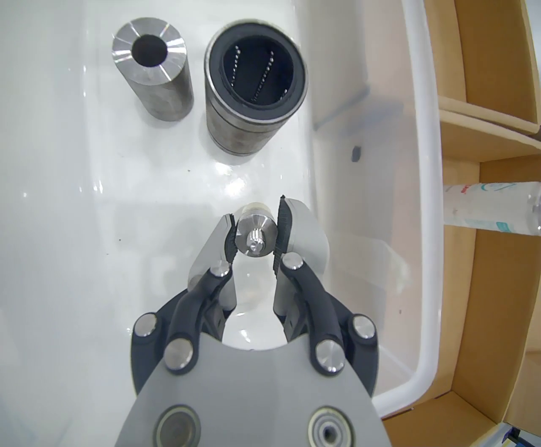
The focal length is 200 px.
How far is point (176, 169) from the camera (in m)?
0.15
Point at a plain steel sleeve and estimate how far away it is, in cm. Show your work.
Location: (152, 70)
Edges: (130, 87), (186, 48)
Apparent size = √((186 - 130)² + (87 - 48)²) = 68 px
Physical size ≈ 3.7 cm
Depth = focal length × physical size / apparent size = 200 × 3.7 / 68 = 10.9 cm
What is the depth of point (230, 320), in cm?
17.2
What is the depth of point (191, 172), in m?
0.16
